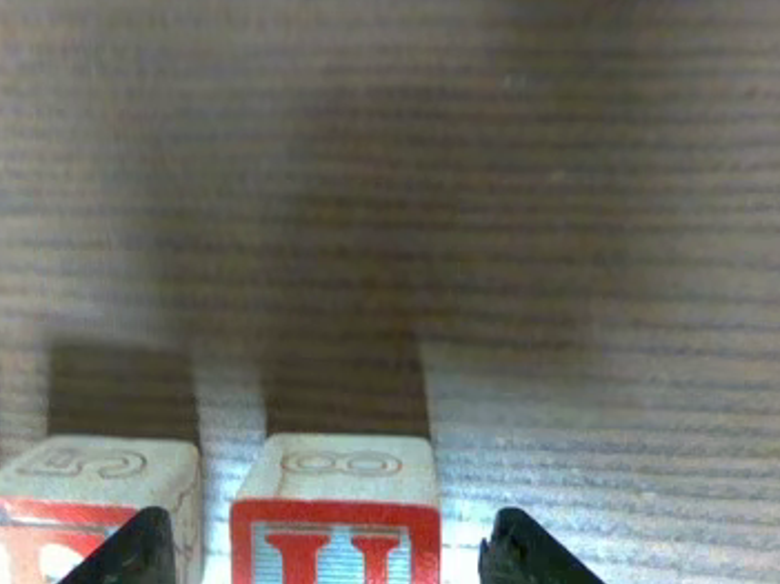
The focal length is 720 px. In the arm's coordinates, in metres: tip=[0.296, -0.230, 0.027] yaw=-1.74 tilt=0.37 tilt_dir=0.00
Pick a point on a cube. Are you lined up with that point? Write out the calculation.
Cube: at (334, 516)
Spot straight below the gripper: (316, 550)
Gap right in the image ≈ 0.002 m
Gap up in the image ≈ 0.004 m
Image right, in the arm's axes = (cos(yaw), sin(yaw)) = (cos(-1.74), sin(-1.74)) = (-0.168, -0.986)
Image up, in the arm's axes = (-sin(yaw), cos(yaw)) = (0.986, -0.168)
Move = gap right × image right + gap up × image up = 0.002 × (-0.168, -0.986) + 0.004 × (0.986, -0.168) = (0.004, -0.003) m
Target = tip + move = (0.296, -0.230) + (0.004, -0.003) = (0.300, -0.233) m
Length of the move = √(0.004² + (-0.003)²) = 0.005 m
Lined up (within 0.02 m)? 0.005 < 0.02, so yes
